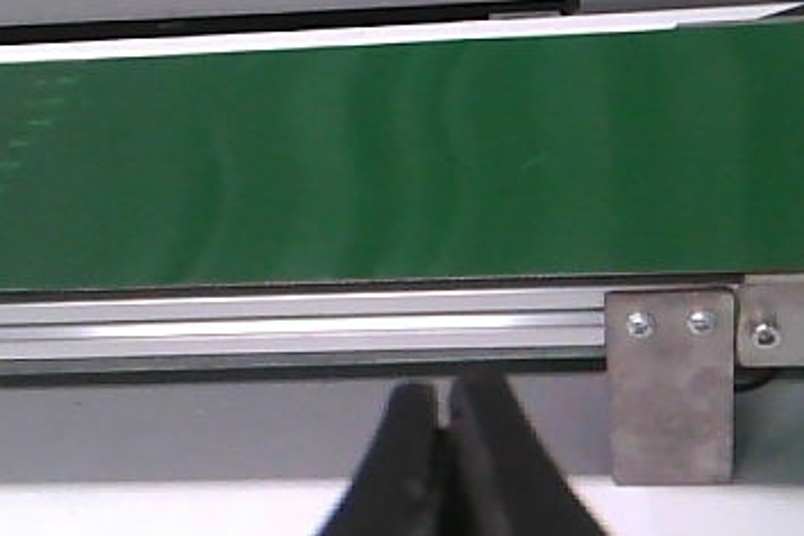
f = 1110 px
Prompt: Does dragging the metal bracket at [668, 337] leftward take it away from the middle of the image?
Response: no

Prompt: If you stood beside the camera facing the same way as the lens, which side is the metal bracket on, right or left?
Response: right

